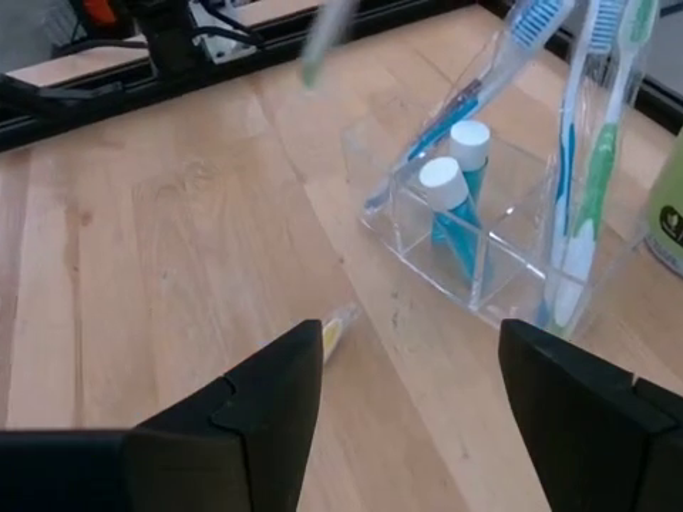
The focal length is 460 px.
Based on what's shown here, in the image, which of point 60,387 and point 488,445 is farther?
point 60,387

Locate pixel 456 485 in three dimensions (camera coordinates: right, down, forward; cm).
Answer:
(5.9, 11.9, 23.3)

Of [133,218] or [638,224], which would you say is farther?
[133,218]

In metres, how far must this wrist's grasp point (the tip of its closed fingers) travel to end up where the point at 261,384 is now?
0.05

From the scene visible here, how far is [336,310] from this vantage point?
0.31 meters

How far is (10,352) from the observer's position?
0.33 m

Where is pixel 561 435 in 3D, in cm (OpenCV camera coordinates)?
(3.8, 3.1, 7.6)

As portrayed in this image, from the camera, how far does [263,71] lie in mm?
520

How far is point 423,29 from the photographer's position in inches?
21.08

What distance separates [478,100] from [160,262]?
25.8cm

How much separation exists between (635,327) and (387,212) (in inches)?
7.19

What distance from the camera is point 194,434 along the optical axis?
0.06m

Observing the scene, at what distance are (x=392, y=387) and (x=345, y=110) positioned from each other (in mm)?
289

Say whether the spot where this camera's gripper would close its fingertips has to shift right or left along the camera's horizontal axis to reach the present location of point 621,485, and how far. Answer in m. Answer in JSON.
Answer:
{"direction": "right", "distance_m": 0.022}

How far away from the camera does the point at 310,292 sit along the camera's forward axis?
0.32 metres

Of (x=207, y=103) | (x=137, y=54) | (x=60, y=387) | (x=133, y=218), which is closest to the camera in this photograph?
(x=60, y=387)

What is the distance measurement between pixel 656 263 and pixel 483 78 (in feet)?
0.57

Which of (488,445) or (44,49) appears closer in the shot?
(488,445)

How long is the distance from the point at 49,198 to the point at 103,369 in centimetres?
20.7

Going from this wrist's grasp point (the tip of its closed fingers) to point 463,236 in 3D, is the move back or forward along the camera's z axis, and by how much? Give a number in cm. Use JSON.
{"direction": "forward", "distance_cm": 14.8}

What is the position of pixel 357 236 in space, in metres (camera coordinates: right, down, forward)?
(0.013, -0.014, 0.349)

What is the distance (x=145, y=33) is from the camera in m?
0.47

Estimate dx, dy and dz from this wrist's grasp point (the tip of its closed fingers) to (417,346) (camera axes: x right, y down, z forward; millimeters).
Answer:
(31, 37, 177)

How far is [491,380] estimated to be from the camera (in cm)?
26.4

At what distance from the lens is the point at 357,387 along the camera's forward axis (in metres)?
0.27

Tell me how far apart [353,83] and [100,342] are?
0.34 m

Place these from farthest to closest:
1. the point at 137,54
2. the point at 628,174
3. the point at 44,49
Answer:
the point at 44,49
the point at 137,54
the point at 628,174
